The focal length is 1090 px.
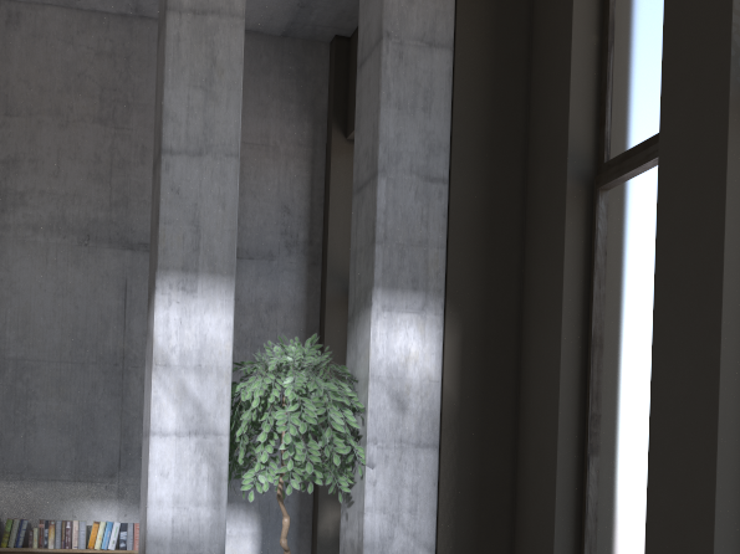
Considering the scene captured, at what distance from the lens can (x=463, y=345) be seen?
5987 mm

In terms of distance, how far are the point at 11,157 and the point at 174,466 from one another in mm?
4299

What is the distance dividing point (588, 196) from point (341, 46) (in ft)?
14.2

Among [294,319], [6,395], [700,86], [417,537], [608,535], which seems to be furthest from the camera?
[294,319]

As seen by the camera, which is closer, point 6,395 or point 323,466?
point 323,466

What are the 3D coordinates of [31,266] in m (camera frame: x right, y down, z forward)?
(-2.69, -0.08, 8.73)

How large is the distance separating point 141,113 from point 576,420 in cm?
509

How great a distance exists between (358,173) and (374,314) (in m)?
0.93

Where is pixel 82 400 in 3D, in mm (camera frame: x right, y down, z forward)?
(-2308, 980, 8652)

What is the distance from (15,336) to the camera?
338 inches

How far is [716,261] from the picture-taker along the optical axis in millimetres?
4372

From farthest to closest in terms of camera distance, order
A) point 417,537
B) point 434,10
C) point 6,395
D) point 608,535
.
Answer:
point 6,395, point 434,10, point 417,537, point 608,535

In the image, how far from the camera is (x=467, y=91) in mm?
6233

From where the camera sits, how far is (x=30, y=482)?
8.43 metres

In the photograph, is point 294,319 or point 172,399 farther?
point 294,319

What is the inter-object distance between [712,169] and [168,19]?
113 inches

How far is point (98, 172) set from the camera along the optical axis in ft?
29.6

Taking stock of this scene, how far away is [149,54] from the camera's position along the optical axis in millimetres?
9301

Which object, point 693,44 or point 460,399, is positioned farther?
point 460,399

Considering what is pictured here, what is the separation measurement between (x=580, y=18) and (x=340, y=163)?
3760 millimetres

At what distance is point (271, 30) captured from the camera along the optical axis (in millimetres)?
9537

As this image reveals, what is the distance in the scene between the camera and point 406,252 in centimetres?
598

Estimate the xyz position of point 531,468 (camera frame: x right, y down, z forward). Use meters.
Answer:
(0.86, 1.02, 5.76)
